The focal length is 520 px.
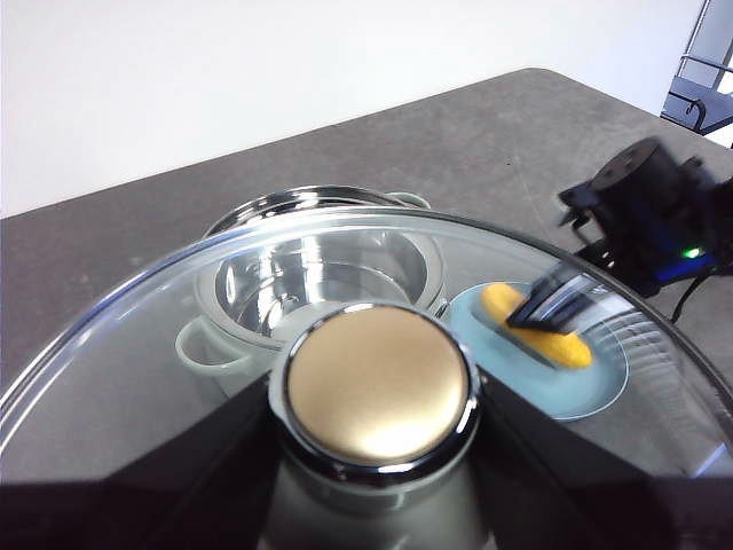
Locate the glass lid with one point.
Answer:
(139,345)

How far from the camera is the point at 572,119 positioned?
99.1cm

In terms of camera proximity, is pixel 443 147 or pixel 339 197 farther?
pixel 443 147

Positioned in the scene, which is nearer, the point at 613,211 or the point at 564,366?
the point at 613,211

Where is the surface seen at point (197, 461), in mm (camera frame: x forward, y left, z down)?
(85, 29, 30)

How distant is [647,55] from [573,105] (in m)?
0.62

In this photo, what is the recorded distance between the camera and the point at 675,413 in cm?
51.9

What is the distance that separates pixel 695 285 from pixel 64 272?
79.4 centimetres

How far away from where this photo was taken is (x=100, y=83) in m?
0.74

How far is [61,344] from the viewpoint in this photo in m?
0.17

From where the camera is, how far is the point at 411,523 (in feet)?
0.32

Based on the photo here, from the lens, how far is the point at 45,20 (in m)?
0.66

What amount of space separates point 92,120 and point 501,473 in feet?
2.76

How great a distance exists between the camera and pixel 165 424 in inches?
18.46

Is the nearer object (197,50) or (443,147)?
(197,50)

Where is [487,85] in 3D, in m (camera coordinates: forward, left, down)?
(1.115, -0.240, -0.407)

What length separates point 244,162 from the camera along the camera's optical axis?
2.918 ft

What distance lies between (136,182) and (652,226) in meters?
0.76
